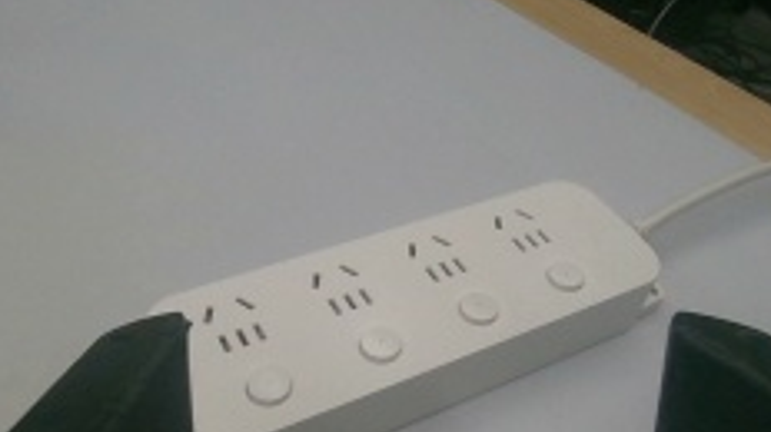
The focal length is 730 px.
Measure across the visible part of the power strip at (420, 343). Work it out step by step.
Actual size ≈ 7.1 cm
Opposite edges: (387, 233), (439, 405)
Apparent size = √((439 − 387)² + (405 − 233)²) = 180 px
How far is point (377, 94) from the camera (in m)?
0.405
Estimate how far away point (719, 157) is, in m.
0.394
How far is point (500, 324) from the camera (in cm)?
26.3
